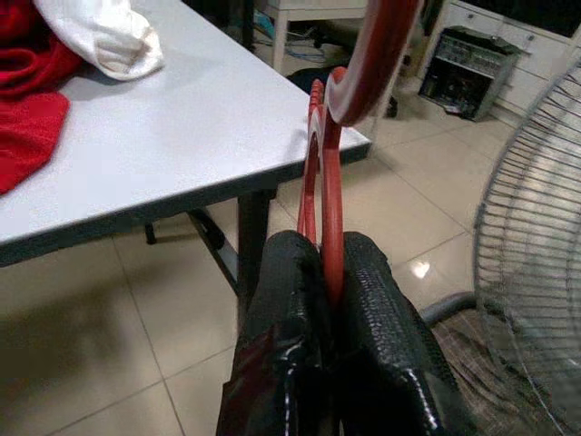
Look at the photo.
In this image, the depth of the spot at pixel 154,114 is roughly 0.302 m.
From the lens, the spot at pixel 108,148 is about 0.258 m away.
The estimated depth of the spot at pixel 163,76 from the camera is 0.358 m.
The distance from the spot at pixel 20,160 to the spot at pixel 571,330 is 0.414 m.
distance from the spot at pixel 163,76 to the spot at pixel 108,148 is roughly 0.133 m
The z-distance from the camera to the spot at pixel 73,152 is 0.249 m.
Given the spot at pixel 571,330 and the spot at pixel 187,178, the farther one from the lens is the spot at pixel 571,330.
Between the spot at pixel 73,152 and the spot at pixel 187,178, the distance is 0.080 m.
